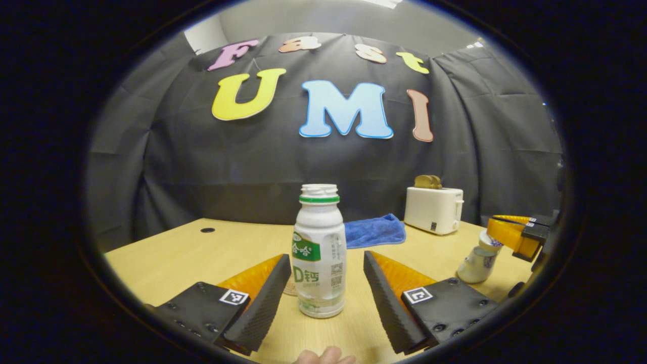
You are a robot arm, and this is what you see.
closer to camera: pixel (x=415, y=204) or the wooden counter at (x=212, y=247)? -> The wooden counter at (x=212, y=247)
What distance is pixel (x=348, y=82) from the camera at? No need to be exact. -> Around 22 in
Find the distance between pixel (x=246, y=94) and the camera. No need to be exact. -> Around 21 in
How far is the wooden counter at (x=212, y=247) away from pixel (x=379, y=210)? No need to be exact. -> Around 24 in
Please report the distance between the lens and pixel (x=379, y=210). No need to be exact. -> Around 24 in
